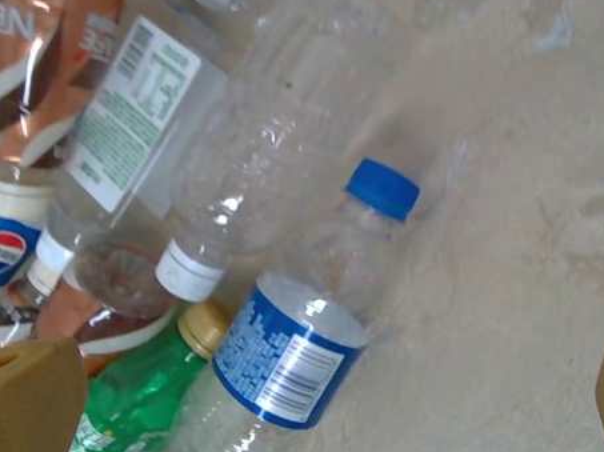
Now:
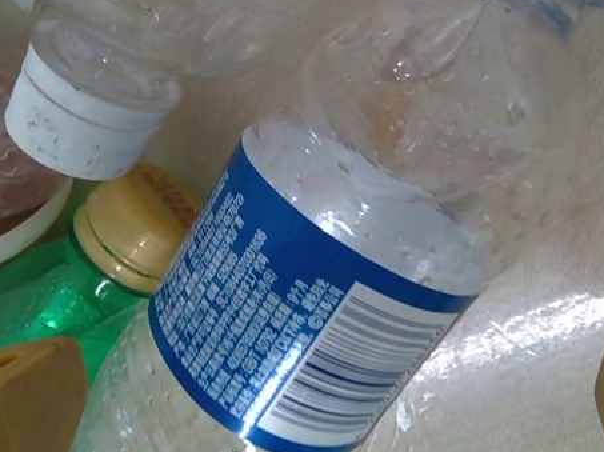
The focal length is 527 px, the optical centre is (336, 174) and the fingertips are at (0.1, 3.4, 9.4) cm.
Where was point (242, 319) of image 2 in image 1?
[251, 352]
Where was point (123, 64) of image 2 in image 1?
[210, 249]
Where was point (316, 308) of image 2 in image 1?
[279, 345]
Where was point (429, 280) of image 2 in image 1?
[329, 337]
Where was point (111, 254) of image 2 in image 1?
[196, 339]
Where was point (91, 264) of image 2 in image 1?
[186, 344]
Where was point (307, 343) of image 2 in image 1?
[276, 361]
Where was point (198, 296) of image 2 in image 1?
[233, 345]
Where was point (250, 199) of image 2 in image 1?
[257, 302]
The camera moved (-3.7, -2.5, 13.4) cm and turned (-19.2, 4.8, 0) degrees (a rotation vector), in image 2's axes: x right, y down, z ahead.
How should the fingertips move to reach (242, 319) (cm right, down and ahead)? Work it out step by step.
Match in image 1: (251, 352)
Lens distortion: small
With the camera's turn undone = (251, 352) rotated by (19.2, -4.8, 0) degrees = (210, 170)
Parallax in y = 170 − 319 = -149 px
Pixels from centre = 170 − 174 = -4 px
Depth = (focal length × move down − pixels from centre × move ahead) ÷ parallax = (527 × (-2.5) − (-4) × 13.4) ÷ (-149) = (-1317.5 − (-53.6)) ÷ (-149) = -1263.9 ÷ (-149) = 8.5 cm
Right of the camera = (x − centre x) × depth ÷ focal length = (242 − 336) × 8.5 ÷ 527 = -1.5 cm
Down from the camera = (y − centre y) × depth ÷ focal length = (319 − 174) × 8.5 ÷ 527 = 2.3 cm
Offset = (right, down, depth) − fingertips = (-1.5, 2.3, 8.5) − (0.1, 3.4, 9.4) = (-1.6, -1.1, -0.9) cm
Between the fingers? maybe
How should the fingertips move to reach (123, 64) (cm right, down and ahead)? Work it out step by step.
Match in image 1: (210, 249)
Lens distortion: small, but the point shifts too little to triangulate reliably
Estimated depth ≈ 10.1 cm
Right of the camera = (x − centre x) × depth ÷ focal length = (123 − 336) × 10.1 ÷ 527 = -4.1 cm
Down from the camera = (y − centre y) × depth ÷ focal length = (64 − 174) × 10.1 ÷ 527 = -2.1 cm
Offset = (right, down, depth) − fingertips = (-4.1, -2.1, 10.1) − (0.1, 3.4, 9.4) = (-4.2, -5.5, 0.7) cm
Between the fingers? no
